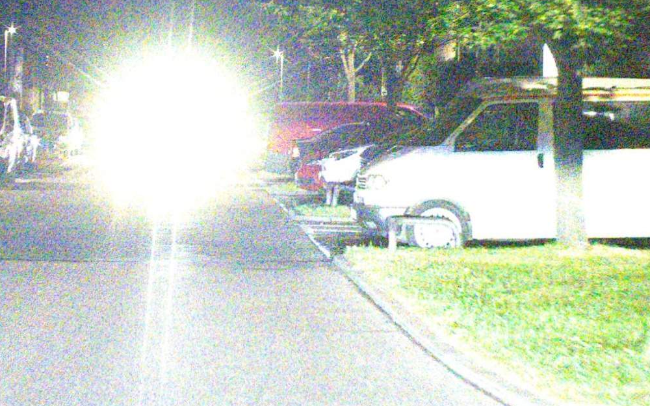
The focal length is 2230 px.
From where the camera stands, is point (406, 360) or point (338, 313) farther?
point (338, 313)

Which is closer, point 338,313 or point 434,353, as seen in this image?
point 434,353

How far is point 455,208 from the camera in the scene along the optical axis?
24.2 meters

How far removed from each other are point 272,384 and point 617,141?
12.2 metres

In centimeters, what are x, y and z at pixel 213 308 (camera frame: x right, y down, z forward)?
(-89, 84, 1783)

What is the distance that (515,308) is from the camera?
1688 centimetres

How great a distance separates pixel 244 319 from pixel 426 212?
304 inches

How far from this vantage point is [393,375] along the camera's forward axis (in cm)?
1319

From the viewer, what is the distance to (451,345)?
14.6 m

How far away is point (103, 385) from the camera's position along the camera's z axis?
12543 millimetres

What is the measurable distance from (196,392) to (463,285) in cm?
714

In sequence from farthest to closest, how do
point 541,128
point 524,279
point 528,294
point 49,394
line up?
1. point 541,128
2. point 524,279
3. point 528,294
4. point 49,394

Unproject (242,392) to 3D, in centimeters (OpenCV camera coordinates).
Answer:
(-46, 104, 1234)

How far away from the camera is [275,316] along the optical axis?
678 inches

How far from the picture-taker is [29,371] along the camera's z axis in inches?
522

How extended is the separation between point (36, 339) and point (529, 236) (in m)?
10.2

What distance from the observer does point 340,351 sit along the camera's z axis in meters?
14.6

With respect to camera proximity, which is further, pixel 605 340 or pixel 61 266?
pixel 61 266

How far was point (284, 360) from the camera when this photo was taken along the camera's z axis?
13952mm

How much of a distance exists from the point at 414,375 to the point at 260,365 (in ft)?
3.16

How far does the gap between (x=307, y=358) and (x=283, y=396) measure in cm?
189

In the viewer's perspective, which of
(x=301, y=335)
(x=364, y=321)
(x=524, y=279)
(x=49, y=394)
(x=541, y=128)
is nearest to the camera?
(x=49, y=394)

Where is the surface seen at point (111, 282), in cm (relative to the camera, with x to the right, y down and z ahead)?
(-198, 73, 2057)
